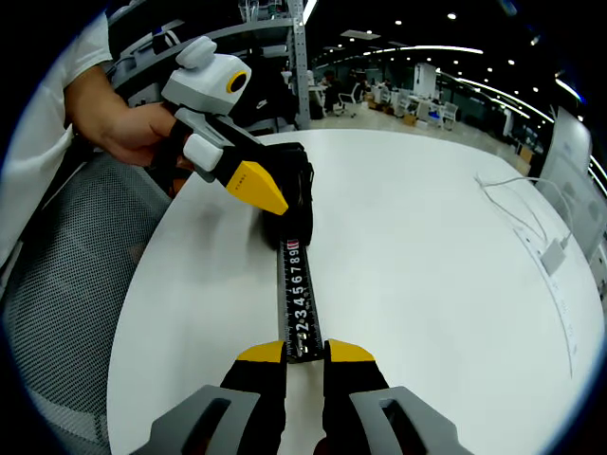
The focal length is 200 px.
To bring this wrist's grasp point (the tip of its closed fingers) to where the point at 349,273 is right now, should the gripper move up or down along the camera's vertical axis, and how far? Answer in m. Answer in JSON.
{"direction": "up", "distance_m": 0.033}

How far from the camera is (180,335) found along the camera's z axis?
0.13m

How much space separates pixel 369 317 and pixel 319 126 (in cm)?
315.2

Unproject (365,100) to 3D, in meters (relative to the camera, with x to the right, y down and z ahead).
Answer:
(1.340, -3.142, 3.571)

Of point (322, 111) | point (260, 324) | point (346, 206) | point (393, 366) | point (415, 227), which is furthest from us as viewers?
point (322, 111)

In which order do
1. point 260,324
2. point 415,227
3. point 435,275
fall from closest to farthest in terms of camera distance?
point 260,324 < point 435,275 < point 415,227

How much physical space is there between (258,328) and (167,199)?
11.74 inches

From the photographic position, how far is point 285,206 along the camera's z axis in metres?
0.17

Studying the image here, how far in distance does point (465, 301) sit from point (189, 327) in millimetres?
250

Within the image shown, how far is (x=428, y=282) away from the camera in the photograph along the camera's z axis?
0.524 feet

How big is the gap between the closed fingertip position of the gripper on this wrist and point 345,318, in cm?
3.2

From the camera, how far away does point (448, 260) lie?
176mm

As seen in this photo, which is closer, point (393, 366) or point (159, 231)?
point (393, 366)

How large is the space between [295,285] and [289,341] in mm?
48

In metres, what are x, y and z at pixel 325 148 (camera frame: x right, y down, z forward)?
(0.040, -0.187, 0.374)

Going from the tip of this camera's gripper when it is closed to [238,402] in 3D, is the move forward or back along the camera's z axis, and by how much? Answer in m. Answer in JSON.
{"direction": "back", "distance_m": 0.078}

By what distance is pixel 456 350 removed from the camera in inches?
4.40

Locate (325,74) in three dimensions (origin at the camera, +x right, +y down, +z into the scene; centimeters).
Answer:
(40.6, -340.5, 305.2)

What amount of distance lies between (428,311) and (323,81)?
4.11 metres

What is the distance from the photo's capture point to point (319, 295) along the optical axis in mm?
159

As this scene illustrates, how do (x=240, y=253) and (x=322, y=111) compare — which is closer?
(x=240, y=253)

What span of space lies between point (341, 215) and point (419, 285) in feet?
0.38

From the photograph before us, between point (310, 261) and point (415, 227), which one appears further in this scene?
point (415, 227)

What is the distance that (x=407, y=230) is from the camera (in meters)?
0.21

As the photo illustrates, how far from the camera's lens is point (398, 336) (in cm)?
12.9

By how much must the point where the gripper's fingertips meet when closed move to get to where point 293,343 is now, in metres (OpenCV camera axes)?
(-0.011, 0.000, -0.016)

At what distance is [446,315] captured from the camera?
0.14m
